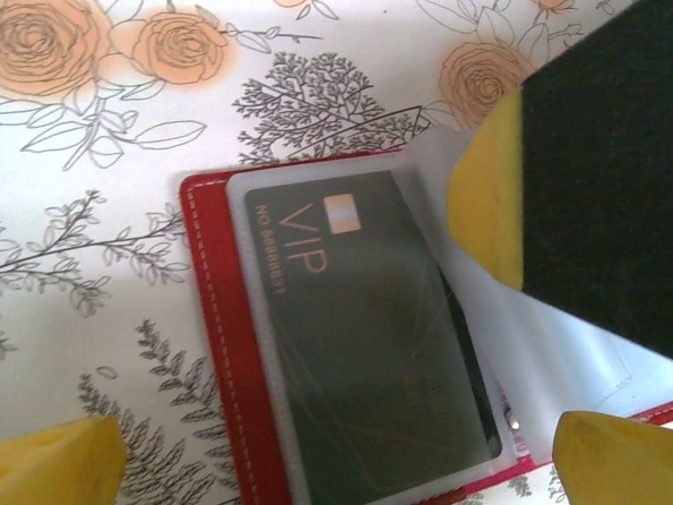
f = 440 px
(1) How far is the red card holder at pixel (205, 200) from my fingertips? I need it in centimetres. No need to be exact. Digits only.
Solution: 7
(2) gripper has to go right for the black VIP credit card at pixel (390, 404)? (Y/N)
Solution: Y
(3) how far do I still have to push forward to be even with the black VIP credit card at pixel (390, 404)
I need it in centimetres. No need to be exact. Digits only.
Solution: 2
